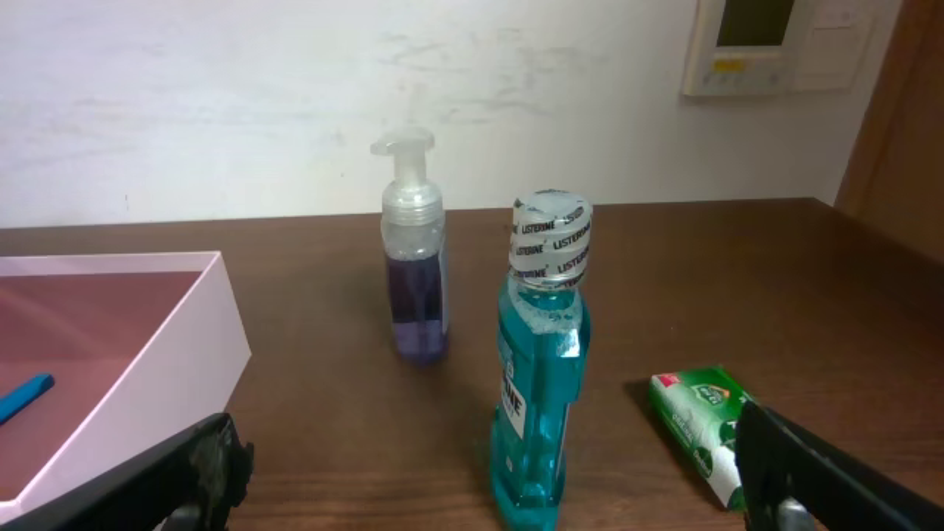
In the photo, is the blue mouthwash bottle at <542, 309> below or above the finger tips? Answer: above
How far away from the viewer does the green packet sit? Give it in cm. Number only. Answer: 29.3
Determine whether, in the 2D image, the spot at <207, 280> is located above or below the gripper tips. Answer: above
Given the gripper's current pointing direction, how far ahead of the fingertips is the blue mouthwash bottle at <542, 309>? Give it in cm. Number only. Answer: 9.4
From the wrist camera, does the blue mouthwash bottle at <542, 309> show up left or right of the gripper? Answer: right
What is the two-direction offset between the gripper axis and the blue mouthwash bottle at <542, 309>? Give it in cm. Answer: 2.9 to the right, then 2.4 down
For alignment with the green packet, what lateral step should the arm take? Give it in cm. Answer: 14.2 to the right
